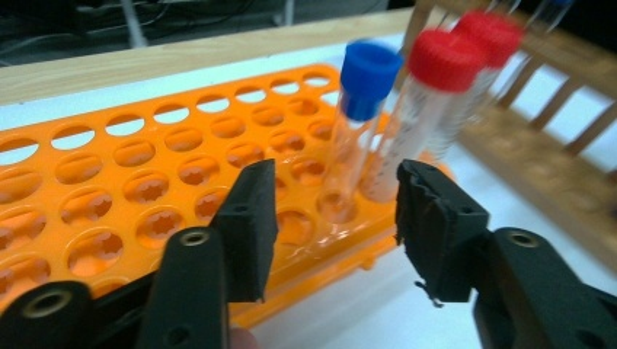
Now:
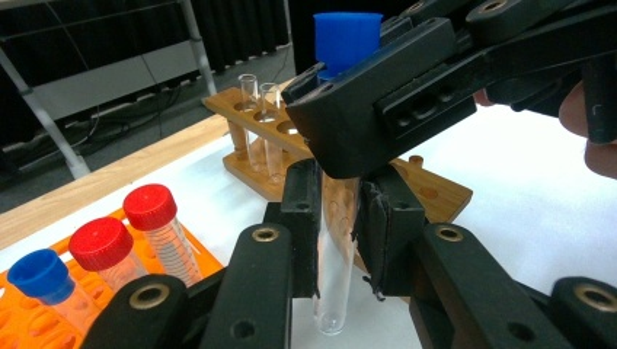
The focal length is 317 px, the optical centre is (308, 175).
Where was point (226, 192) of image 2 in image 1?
hidden
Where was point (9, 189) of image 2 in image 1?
[73, 50]
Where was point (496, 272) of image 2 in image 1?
on the gripper
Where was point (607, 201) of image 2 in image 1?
out of view
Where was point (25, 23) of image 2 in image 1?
out of view
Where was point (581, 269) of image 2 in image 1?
out of view
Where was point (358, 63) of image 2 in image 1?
moved
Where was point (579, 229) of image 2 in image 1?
out of view
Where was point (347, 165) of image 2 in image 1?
moved
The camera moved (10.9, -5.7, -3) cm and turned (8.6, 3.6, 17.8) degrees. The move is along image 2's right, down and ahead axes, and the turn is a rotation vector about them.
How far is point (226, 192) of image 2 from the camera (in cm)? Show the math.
Match in image 1: hidden, so can't triangulate
Depth by eye ≈ 32.4 cm
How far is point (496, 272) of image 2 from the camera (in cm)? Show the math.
Match in image 1: it moves with the camera, so can't triangulate
Depth by eye ≈ 5.9 cm
